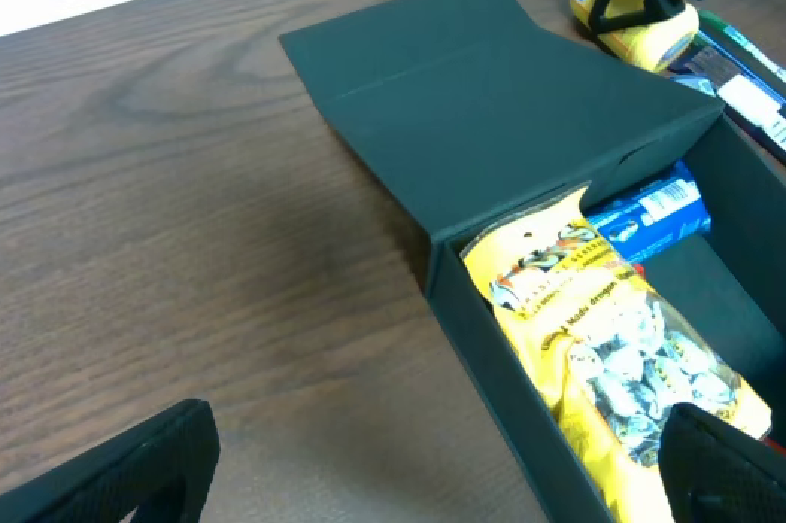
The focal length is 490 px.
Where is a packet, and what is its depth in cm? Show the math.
Position in the image: (651, 216)
Edges: (636, 190), (668, 247)
Apparent size = sqrt((668 - 636)^2 + (247 - 190)^2) = 65 px
Actual size: about 4.2 cm
Depth = focal length * actual size / apparent size = 490 * 4.2 / 65 = 31.7 cm
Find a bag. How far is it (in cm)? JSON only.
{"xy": [610, 344], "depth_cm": 23.3}
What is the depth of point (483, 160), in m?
0.280
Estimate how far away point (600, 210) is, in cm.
30.2
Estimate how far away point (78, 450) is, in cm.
26.0
